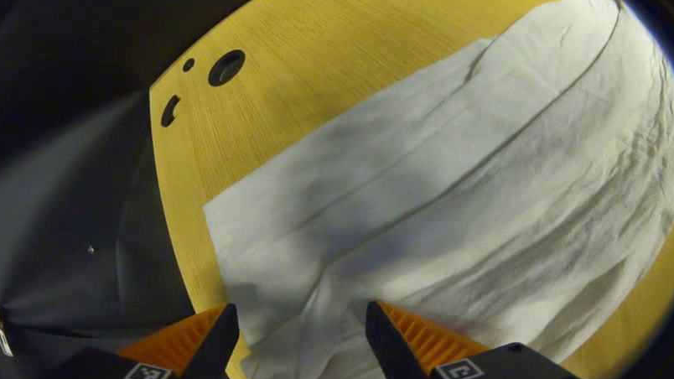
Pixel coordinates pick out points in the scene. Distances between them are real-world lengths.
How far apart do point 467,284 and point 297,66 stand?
0.741ft

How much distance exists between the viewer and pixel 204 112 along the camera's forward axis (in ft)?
0.830

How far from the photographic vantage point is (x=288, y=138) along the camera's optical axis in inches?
7.65

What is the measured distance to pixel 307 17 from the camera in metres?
0.229

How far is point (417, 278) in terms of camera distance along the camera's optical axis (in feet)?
0.436

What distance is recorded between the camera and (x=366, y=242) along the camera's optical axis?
0.147m

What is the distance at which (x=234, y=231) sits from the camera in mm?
187

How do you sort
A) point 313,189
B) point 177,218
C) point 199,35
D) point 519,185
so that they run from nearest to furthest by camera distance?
point 519,185 < point 313,189 < point 177,218 < point 199,35

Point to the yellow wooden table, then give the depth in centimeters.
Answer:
[301,28], 22.7 centimeters

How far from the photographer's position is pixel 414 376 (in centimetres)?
7.5

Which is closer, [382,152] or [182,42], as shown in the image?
[382,152]

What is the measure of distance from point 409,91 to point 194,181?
0.677 ft

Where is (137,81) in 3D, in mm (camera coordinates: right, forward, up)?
(-322, 320, 209)

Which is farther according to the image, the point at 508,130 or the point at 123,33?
the point at 123,33

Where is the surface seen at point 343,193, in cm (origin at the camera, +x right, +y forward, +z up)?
(0.4, 16.2, -0.3)

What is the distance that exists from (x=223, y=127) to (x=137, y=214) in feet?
0.942

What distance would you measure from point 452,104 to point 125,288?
524mm

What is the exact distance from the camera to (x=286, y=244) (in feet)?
0.550
